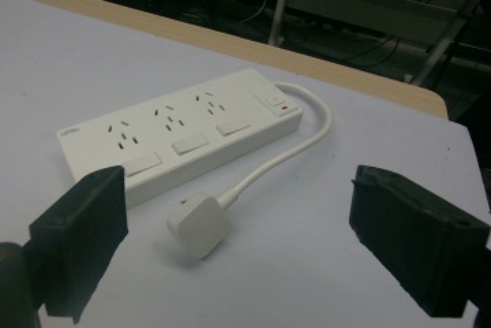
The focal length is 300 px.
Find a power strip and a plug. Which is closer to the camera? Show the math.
Power strip: pixel (177, 134), depth ~ 25.6 cm
Plug: pixel (198, 223), depth ~ 19.6 cm
Comparison: 19.6 < 25.6
Closer: plug
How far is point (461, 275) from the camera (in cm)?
6.5
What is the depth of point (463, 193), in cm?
26.7
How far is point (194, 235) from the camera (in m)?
0.196
